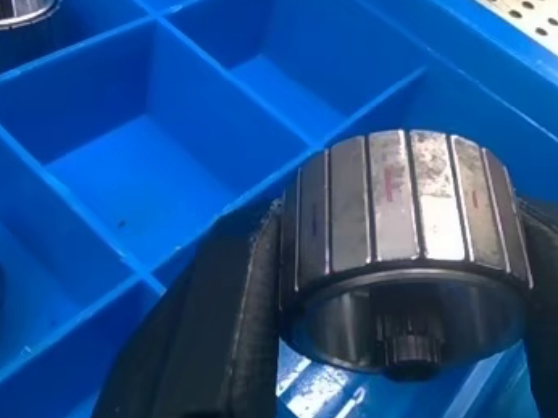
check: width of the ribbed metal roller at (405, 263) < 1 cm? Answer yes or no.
no
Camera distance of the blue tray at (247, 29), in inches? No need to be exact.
8 in
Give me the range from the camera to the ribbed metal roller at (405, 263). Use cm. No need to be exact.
8 cm
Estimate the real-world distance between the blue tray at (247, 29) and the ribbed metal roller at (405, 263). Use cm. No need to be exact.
14 cm
